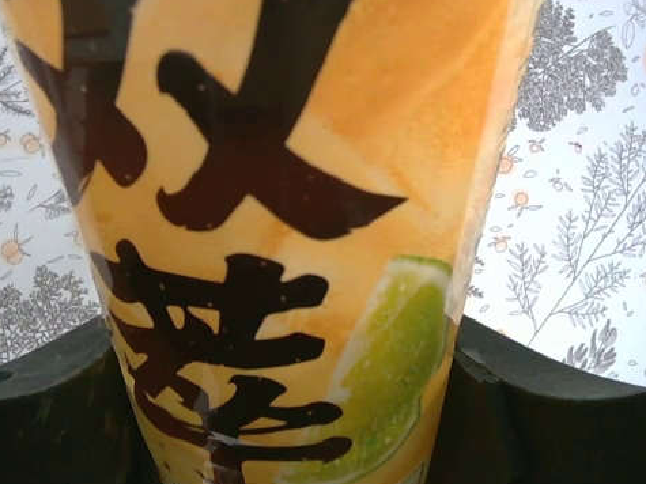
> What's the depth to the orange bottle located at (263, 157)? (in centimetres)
5.4cm
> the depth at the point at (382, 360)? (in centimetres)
7.4cm
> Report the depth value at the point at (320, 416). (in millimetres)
77mm
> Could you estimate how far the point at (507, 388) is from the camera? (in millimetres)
74mm
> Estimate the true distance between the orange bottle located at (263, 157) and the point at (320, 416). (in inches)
1.6in
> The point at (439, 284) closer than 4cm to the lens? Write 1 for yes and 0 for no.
0
